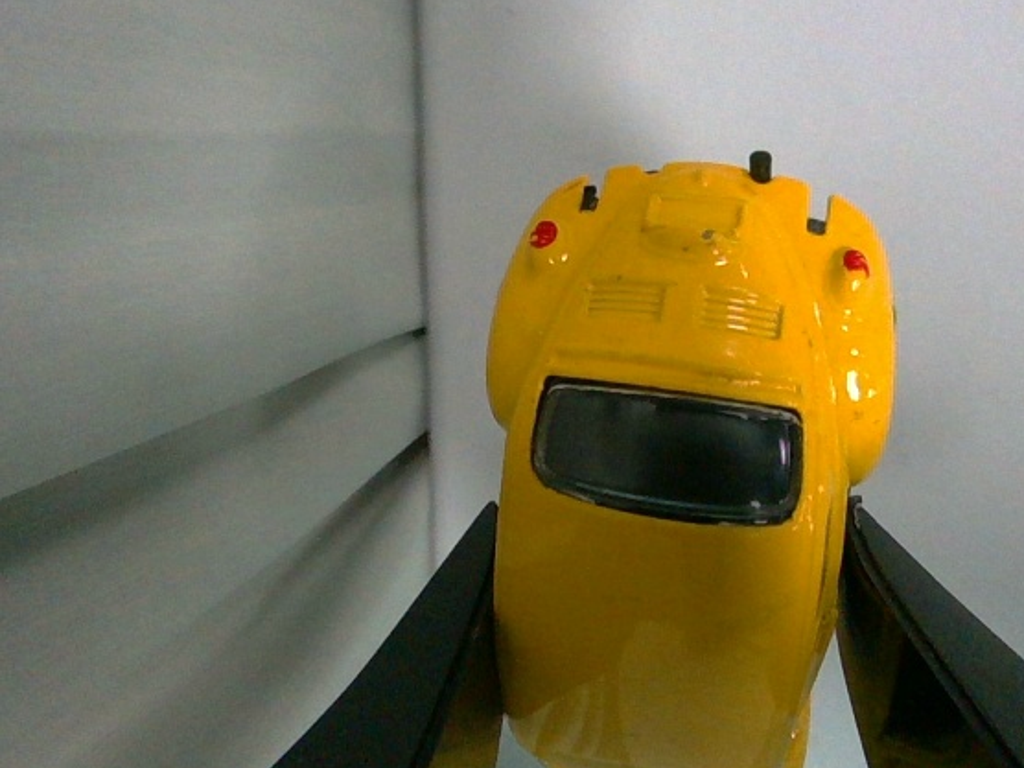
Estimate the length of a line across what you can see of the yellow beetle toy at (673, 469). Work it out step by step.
True span ~ 4.1 cm
Endpoints: (505, 469), (872, 469)
Span in pixels = 872 - 505 = 367 px
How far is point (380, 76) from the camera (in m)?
0.163
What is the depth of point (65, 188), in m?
0.093
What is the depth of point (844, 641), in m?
0.085
